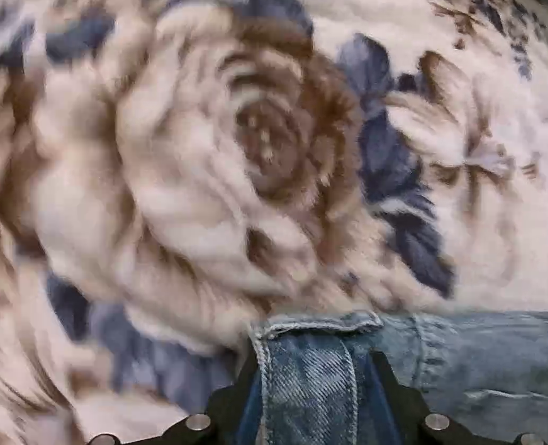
<question>Is the separation between pixel (314,8) and the camera under 3 inches?</question>
<answer>No</answer>
<question>For pixel (86,394) and pixel (462,218), whose distance to the camera is larger? Tell me briefly.</question>
<answer>Pixel (462,218) is deeper.</answer>
<question>Looking from the camera, how much further away is pixel (426,18) than pixel (200,229)? Tell me briefly.</question>
<answer>About 1.1 inches.</answer>
